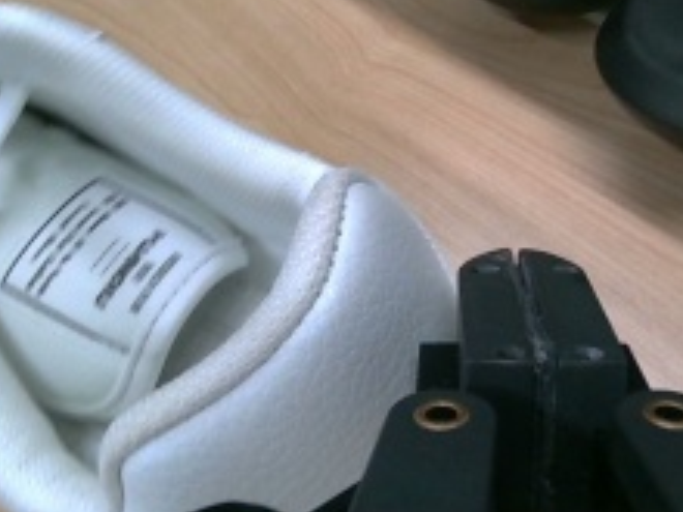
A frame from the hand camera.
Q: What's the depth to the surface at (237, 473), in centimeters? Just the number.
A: 11.3
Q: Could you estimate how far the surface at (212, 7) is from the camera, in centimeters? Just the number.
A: 33.5
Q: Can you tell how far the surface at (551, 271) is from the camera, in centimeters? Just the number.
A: 10.0
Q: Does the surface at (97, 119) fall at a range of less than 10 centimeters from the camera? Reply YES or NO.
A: NO
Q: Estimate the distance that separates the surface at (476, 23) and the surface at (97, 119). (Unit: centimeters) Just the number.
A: 14.6
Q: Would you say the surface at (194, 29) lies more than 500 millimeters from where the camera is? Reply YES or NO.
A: NO
